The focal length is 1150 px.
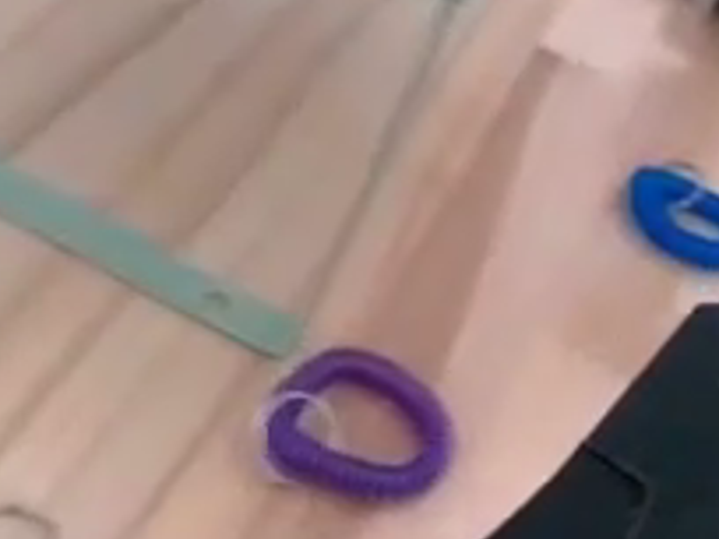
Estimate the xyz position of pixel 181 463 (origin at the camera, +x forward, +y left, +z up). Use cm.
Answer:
(32.3, 4.4, -5.0)

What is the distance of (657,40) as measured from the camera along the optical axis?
20.44 inches

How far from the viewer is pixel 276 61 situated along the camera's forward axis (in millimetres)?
434

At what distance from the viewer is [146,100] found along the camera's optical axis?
403 millimetres

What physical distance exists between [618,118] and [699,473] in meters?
0.419

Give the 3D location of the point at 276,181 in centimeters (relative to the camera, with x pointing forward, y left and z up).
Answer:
(39.5, 2.5, 3.0)

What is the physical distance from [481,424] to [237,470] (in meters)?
0.074

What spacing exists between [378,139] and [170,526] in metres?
0.165

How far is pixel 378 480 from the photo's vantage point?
0.328m

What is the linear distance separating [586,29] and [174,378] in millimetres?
264

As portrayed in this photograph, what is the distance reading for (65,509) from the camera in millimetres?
309

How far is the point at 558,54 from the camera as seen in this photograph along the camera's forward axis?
487 millimetres

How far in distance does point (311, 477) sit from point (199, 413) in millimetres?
35

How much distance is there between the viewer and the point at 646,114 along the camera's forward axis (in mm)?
480

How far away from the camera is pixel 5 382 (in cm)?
32.6

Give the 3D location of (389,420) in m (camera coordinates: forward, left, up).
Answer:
(0.347, -0.010, -0.044)

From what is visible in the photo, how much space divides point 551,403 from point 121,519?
13.2cm

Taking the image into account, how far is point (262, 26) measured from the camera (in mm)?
442
